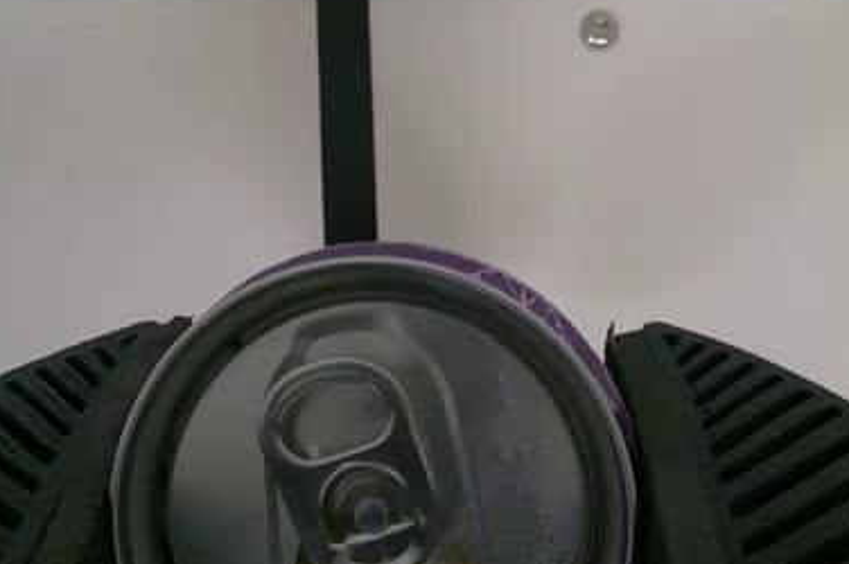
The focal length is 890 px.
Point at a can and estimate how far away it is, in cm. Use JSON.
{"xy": [375, 488], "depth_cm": 8.8}
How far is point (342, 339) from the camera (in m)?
0.093
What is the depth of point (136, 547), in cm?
9.0
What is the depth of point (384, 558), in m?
0.088
